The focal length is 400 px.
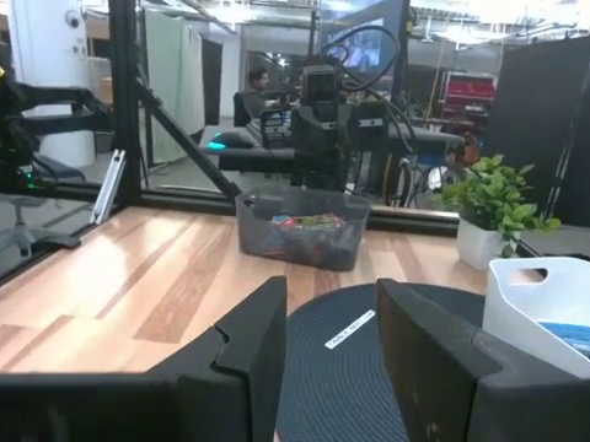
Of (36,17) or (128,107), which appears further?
(36,17)

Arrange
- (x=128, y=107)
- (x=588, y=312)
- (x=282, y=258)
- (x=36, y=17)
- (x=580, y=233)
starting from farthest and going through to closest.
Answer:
(x=580, y=233)
(x=36, y=17)
(x=128, y=107)
(x=282, y=258)
(x=588, y=312)

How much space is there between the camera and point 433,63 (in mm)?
4203

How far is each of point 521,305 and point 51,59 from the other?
3886 mm

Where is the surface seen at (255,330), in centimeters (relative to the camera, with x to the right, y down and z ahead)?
(-0.7, 2.0, 7.3)

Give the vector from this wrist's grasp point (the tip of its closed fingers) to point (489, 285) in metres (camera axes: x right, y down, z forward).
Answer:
(0.199, 0.050, 0.320)

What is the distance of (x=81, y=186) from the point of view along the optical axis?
79.4cm

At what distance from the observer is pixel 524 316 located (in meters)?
0.38

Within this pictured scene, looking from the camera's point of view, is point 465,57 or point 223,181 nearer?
point 223,181

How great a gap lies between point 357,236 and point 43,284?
40.2cm

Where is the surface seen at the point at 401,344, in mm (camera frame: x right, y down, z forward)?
(23, 27, 86)

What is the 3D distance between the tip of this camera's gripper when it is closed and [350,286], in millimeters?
432

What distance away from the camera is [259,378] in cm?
6.7

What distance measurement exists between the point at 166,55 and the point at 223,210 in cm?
374.2

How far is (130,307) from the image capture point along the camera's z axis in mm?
441

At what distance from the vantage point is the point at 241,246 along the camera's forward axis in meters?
0.60

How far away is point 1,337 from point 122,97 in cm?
47.6

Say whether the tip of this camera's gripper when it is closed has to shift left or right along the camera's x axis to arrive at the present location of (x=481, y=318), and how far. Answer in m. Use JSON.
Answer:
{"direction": "right", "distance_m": 0.214}

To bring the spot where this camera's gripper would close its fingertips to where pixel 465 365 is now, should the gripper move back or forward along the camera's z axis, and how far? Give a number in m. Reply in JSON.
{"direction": "back", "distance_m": 0.048}

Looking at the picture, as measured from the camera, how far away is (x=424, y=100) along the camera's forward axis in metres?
4.33

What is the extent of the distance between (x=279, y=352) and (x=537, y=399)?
5.3 centimetres

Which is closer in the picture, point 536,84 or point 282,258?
point 282,258

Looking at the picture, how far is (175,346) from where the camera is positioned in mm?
383

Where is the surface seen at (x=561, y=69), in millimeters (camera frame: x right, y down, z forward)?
(2366, -1350, 3523)

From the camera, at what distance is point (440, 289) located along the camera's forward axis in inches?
21.46

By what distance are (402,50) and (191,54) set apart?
12.115 feet

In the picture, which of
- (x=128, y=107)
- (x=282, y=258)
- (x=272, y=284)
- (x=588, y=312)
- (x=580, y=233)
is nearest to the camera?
(x=272, y=284)
